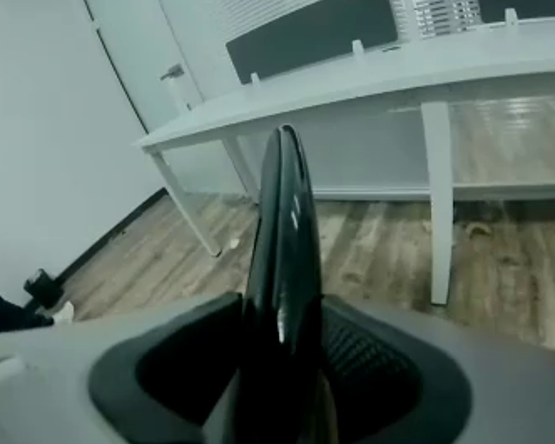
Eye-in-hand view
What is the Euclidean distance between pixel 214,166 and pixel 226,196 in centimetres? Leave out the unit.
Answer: 27
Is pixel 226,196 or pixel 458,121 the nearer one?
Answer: pixel 458,121
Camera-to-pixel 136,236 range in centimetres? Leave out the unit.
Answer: 203
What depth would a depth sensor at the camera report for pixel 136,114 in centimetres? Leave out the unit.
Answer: 200
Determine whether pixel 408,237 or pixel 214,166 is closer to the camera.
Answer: pixel 408,237
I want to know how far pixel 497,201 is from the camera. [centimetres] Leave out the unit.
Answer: 94
